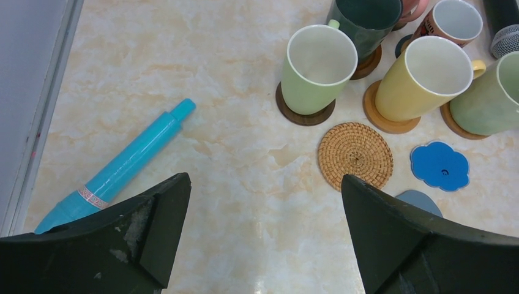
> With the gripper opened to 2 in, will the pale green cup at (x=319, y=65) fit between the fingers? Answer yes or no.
No
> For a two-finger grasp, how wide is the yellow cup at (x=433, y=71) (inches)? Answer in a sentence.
For the yellow cup at (x=433, y=71), the width is 2.9 in.
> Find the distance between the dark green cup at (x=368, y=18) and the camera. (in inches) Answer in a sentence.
Relative to the camera, the dark green cup at (x=368, y=18) sits at a depth of 14.9 in.
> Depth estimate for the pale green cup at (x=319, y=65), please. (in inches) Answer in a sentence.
Looking through the camera, the pale green cup at (x=319, y=65) is about 14.2 in away.
